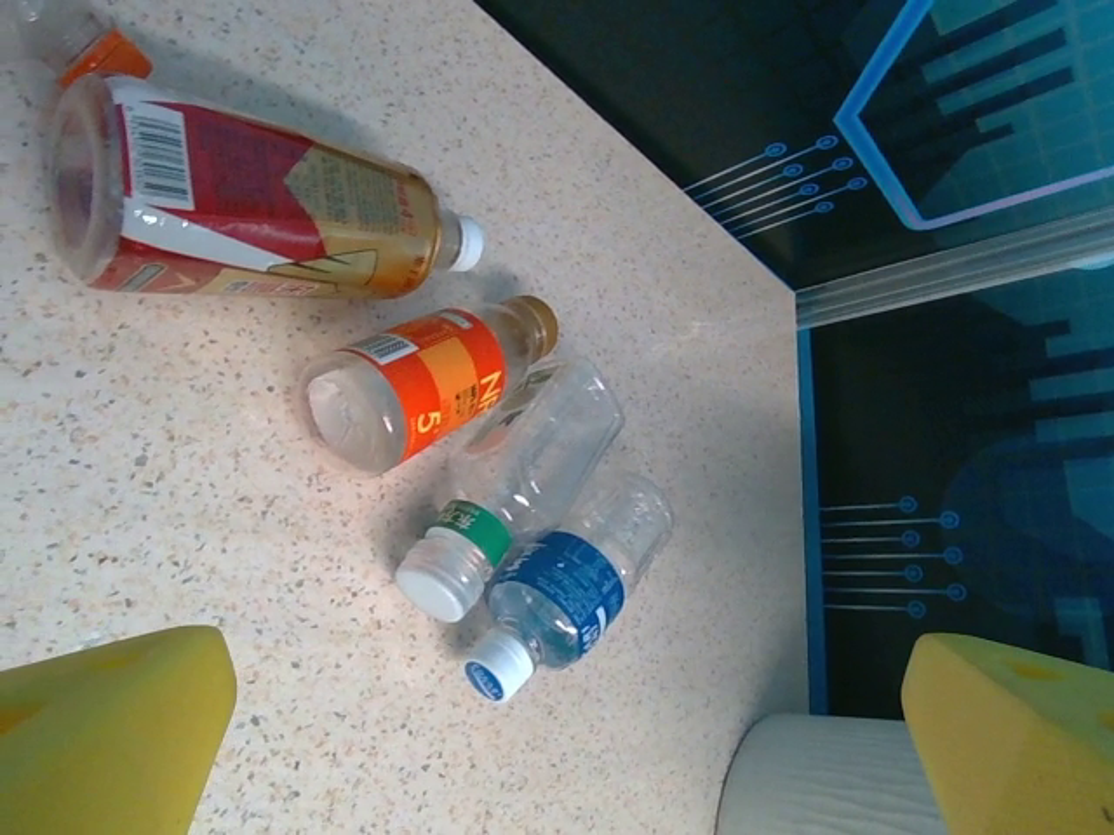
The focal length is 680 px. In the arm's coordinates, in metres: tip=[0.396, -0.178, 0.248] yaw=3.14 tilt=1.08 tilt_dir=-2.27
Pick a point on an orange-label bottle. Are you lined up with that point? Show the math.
Orange-label bottle: at (427, 383)
Where the gripper would land if it went straight down: (65, 624)
Error right in the image ≈ 0.103 m
Error up in the image ≈ 0.101 m
Image right, in the arm's axes = (cos(yaw), sin(yaw)) = (cos(3.14), sin(3.14)) = (-1.000, 0.002)
Image up, in the arm's axes = (-sin(yaw), cos(yaw)) = (-0.002, -1.000)
Move = error right * image right + error up * image up = 0.103 * (-1.000, 0.002) + 0.101 * (-0.002, -1.000) = (-0.103, -0.101) m
New position = tip + move = (0.396, -0.178) + (-0.103, -0.101) = (0.293, -0.279) m
Length of the move = sqrt((-0.103)^2 + (-0.101)^2) = 0.144 m
Lined up (within 0.02 m)? 0.144 >= 0.02, so no
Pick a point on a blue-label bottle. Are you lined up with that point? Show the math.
Blue-label bottle: at (566, 592)
Where the gripper would land if it went straight down: (65, 624)
Error right in the image ≈ 0.204 m
Error up in the image ≈ 0.014 m
Image right, in the arm's axes = (cos(yaw), sin(yaw)) = (cos(3.14), sin(3.14)) = (-1.000, 0.002)
Image up, in the arm's axes = (-sin(yaw), cos(yaw)) = (-0.002, -1.000)
Move = error right * image right + error up * image up = 0.204 * (-1.000, 0.002) + 0.014 * (-0.002, -1.000) = (-0.204, -0.014) m
New position = tip + move = (0.396, -0.178) + (-0.204, -0.014) = (0.192, -0.192) m
Length of the move = sqrt((-0.204)^2 + (-0.014)^2) = 0.204 m
Lined up (within 0.02 m)? 0.204 >= 0.02, so no
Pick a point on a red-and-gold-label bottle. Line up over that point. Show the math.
Red-and-gold-label bottle: at (244, 218)
Where the gripper would land if it went straight down: (65, 624)
Error right in the image ≈ 0.015 m
Error up in the image ≈ 0.142 m
Image right, in the arm's axes = (cos(yaw), sin(yaw)) = (cos(3.14), sin(3.14)) = (-1.000, 0.002)
Image up, in the arm's axes = (-sin(yaw), cos(yaw)) = (-0.002, -1.000)
Move = error right * image right + error up * image up = 0.015 * (-1.000, 0.002) + 0.142 * (-0.002, -1.000) = (-0.015, -0.142) m
New position = tip + move = (0.396, -0.178) + (-0.015, -0.142) = (0.381, -0.320) m
Length of the move = sqrt((-0.015)^2 + (-0.142)^2) = 0.143 m
Lined up before moving (within 0.02 m)? 0.143 >= 0.02, so no
